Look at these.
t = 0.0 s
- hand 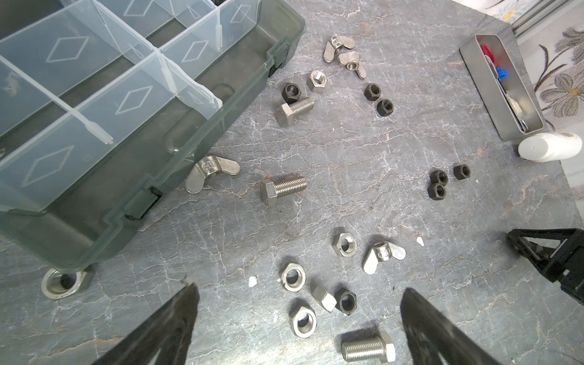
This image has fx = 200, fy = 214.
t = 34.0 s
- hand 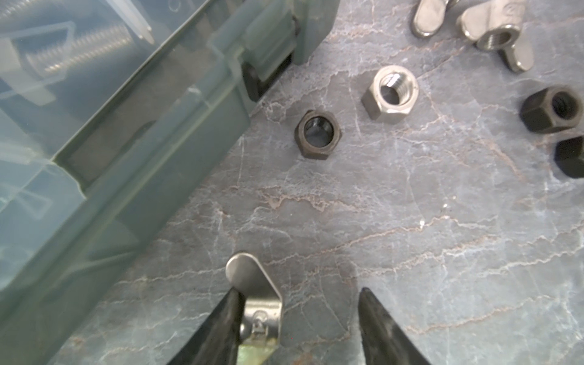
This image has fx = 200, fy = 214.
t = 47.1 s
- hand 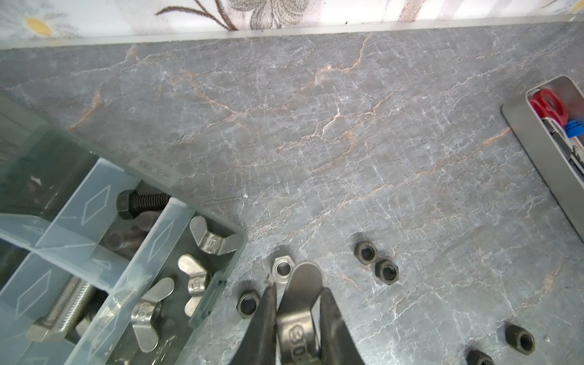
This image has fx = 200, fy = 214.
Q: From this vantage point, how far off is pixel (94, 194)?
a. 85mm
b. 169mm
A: b. 169mm
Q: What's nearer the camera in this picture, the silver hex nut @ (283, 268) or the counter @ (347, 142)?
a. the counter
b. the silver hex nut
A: b. the silver hex nut
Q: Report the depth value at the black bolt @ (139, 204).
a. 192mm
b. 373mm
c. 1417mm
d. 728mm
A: a. 192mm
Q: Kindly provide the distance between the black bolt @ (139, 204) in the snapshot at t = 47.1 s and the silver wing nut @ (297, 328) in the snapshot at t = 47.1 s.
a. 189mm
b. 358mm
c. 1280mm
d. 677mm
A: a. 189mm
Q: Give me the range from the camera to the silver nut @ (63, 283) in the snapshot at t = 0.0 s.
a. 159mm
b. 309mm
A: a. 159mm
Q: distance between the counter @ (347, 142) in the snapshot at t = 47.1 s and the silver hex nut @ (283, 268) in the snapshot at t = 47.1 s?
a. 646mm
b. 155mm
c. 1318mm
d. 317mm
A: b. 155mm
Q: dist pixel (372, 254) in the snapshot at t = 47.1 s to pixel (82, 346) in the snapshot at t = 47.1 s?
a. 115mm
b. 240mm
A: b. 240mm
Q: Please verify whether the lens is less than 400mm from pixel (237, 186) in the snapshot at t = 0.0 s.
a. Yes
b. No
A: a. Yes
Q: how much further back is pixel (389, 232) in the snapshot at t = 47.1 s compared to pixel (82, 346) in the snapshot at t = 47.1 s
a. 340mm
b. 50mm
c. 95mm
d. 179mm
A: c. 95mm
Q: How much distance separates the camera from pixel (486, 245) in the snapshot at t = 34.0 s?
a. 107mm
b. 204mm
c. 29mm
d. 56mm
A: a. 107mm
